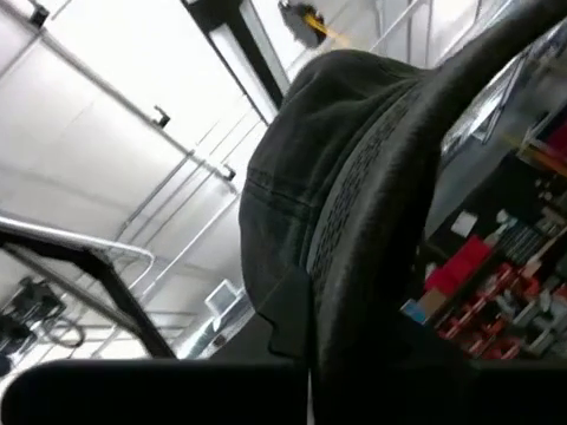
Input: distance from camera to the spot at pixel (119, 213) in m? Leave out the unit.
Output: 2.74
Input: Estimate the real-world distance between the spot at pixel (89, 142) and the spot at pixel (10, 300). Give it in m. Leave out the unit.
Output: 1.24
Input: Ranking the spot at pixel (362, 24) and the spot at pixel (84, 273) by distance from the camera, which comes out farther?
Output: spot at pixel (362, 24)
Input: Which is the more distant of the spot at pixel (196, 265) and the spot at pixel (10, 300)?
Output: spot at pixel (196, 265)
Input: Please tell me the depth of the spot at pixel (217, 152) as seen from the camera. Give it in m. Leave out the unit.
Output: 3.02
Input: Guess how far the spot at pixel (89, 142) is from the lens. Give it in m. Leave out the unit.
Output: 2.17
